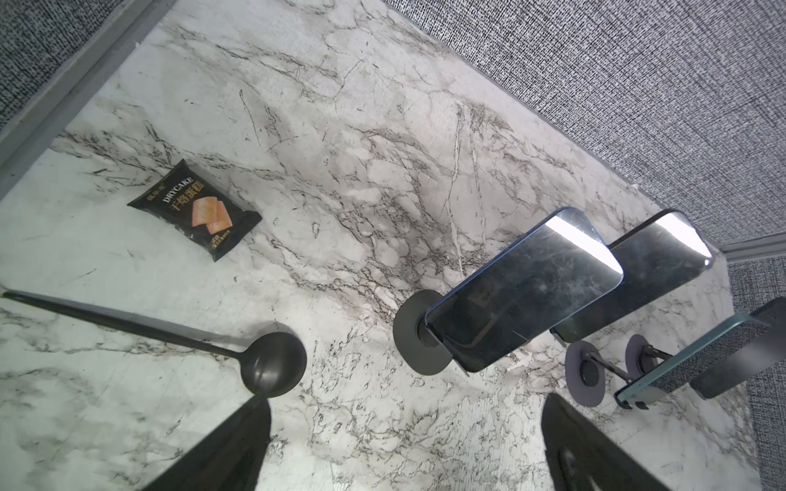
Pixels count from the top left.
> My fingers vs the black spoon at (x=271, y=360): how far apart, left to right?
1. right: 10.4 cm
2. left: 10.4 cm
2
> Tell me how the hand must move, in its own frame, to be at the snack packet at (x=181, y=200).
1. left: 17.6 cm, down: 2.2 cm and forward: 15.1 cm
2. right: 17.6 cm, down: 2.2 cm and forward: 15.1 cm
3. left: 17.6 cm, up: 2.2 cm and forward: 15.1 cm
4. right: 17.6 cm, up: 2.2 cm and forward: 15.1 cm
3
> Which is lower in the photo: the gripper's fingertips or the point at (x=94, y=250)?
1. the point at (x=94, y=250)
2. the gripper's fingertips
2
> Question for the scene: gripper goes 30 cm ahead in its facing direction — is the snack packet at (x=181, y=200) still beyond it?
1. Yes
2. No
2
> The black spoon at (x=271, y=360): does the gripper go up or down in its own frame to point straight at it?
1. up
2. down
2
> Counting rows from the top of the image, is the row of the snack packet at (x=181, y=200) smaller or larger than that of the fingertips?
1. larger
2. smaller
2
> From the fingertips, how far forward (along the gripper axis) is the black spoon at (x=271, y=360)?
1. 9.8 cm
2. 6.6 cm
1
